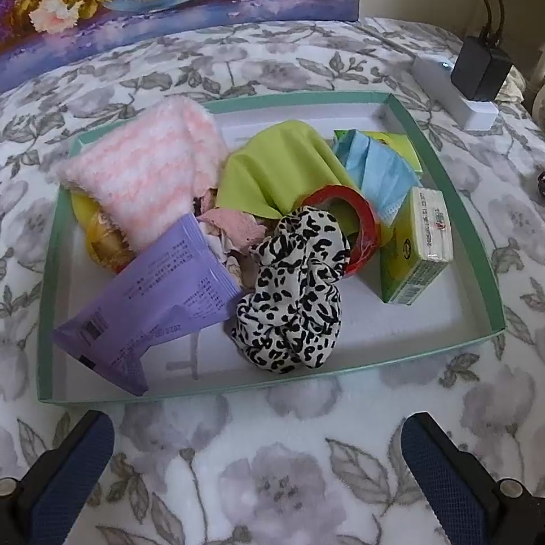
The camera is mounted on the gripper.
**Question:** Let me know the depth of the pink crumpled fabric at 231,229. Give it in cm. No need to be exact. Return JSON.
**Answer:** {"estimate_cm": 19}

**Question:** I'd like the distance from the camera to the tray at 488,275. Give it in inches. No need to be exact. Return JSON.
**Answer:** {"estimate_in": 7}

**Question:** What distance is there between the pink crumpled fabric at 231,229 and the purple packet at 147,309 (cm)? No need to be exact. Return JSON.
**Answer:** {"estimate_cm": 6}

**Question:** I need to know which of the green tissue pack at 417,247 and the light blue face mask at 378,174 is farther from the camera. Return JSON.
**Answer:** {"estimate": "light blue face mask"}

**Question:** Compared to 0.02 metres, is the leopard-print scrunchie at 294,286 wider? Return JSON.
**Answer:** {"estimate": true}

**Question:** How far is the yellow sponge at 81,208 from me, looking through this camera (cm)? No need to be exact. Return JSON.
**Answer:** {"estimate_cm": 22}

